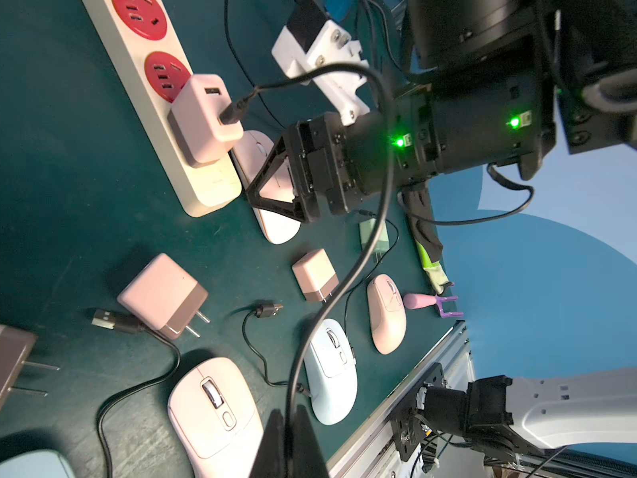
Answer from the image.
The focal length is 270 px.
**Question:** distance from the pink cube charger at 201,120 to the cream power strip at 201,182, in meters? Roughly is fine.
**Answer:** 0.05 meters

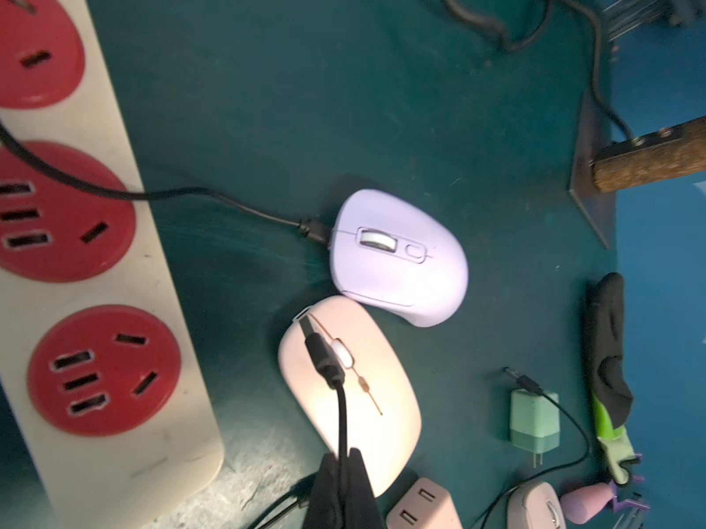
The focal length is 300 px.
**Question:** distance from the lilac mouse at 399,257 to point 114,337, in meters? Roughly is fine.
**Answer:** 0.12 meters

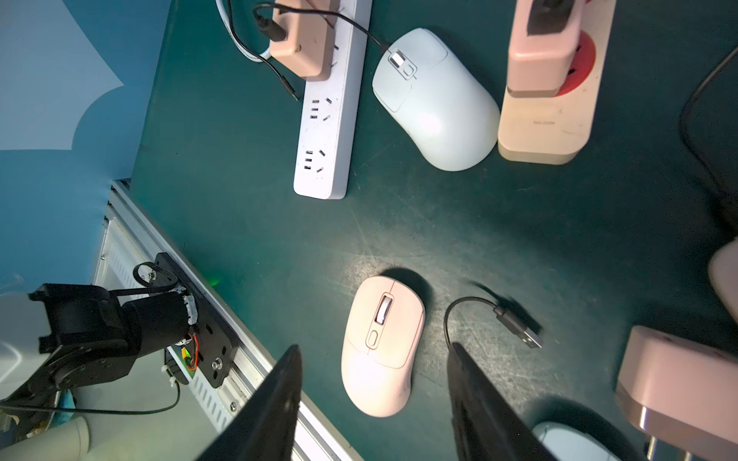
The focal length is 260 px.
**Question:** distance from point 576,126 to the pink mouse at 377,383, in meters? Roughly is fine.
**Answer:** 0.20 meters

